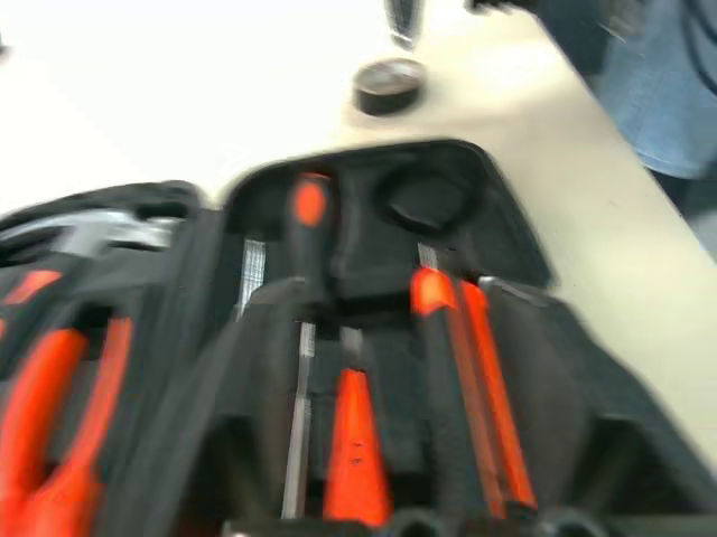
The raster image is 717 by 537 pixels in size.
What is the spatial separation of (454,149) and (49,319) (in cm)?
20.4

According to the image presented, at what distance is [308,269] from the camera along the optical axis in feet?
0.62

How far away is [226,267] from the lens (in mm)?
196

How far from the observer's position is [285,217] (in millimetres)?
224

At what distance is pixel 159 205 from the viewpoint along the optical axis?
0.799 feet

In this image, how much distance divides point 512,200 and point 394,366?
0.312 feet

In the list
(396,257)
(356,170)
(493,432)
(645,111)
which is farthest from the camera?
(645,111)

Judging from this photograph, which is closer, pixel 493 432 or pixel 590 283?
pixel 493 432

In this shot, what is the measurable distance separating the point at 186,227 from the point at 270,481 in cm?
17.3

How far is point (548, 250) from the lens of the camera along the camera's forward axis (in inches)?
8.23

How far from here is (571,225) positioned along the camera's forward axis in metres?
0.22

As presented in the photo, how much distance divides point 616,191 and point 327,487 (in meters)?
0.20

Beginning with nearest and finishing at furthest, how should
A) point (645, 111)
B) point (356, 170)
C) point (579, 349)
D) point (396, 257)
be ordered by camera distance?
point (579, 349)
point (396, 257)
point (356, 170)
point (645, 111)

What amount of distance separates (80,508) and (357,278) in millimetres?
121

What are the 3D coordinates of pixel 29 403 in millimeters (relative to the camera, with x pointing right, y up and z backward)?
(-122, -49, -163)

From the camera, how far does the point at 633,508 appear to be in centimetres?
6.3

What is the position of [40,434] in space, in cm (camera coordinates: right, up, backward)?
(-11.5, -6.0, -15.9)

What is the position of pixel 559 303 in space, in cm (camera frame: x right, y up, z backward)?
(3.7, -0.6, -8.1)

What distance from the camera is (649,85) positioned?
0.71 metres

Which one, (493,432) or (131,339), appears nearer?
(493,432)

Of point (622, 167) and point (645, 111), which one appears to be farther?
point (645, 111)

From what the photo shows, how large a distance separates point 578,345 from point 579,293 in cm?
13.6

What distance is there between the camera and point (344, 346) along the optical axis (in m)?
0.16
